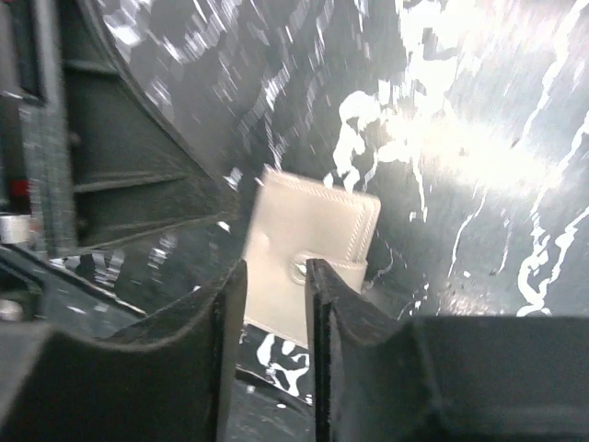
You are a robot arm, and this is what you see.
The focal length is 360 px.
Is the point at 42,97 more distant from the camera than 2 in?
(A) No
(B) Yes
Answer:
(B) Yes
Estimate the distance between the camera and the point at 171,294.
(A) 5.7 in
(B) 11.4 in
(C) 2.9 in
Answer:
(B) 11.4 in
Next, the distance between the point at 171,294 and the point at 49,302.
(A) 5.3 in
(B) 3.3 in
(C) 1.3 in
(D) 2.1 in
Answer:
(A) 5.3 in
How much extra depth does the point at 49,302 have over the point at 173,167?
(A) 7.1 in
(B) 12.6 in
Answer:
(A) 7.1 in
